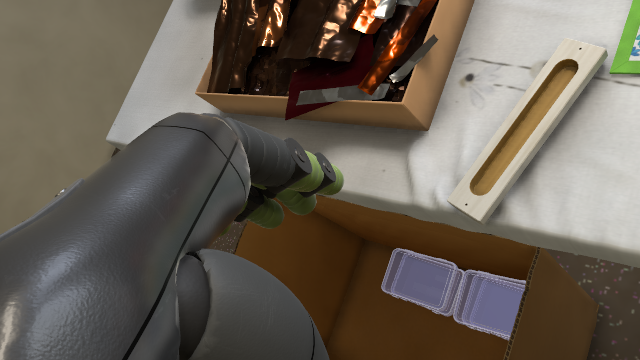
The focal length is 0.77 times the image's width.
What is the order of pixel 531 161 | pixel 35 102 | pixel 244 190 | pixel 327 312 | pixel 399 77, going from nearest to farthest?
1. pixel 244 190
2. pixel 531 161
3. pixel 399 77
4. pixel 327 312
5. pixel 35 102

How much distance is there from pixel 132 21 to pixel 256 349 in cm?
281.7

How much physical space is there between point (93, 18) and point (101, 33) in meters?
0.08

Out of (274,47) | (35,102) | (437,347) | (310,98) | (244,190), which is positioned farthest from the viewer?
(35,102)

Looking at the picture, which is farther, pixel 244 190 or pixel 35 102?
pixel 35 102

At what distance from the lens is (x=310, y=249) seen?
1.28m

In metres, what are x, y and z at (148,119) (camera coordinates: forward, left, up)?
(0.927, 0.319, 0.113)

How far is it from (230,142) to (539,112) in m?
0.40

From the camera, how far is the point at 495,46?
1.727ft

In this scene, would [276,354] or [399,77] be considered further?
[399,77]

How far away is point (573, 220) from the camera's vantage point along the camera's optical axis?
0.41 metres

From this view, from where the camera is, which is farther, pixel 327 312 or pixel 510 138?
pixel 327 312

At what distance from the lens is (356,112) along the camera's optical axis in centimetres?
56.2

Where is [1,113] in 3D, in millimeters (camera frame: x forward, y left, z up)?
(2232, 1428, 298)

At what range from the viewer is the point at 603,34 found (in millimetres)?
460

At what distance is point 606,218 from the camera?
1.302 ft

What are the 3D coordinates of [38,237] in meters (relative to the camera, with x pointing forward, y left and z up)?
(0.083, 0.047, -0.010)

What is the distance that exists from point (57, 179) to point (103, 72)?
0.58 meters

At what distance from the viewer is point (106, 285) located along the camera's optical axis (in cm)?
7.9

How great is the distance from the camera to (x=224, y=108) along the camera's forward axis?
2.489 feet

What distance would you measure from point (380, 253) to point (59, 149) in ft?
5.94

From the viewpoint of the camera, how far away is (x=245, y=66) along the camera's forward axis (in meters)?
0.68

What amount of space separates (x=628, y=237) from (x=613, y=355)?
760 mm
